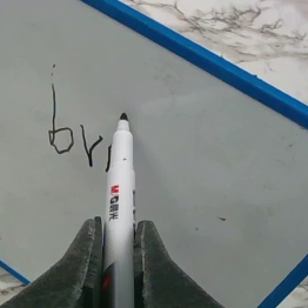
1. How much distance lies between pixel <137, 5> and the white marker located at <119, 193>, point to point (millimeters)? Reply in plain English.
The segment joining pixel <137, 5> and the white marker located at <119, 193> has a length of 384 millimeters.
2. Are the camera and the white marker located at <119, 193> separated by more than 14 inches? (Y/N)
N
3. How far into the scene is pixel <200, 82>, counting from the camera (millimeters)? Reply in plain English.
The depth of pixel <200, 82> is 167 millimeters.
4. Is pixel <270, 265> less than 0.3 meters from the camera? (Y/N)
Y
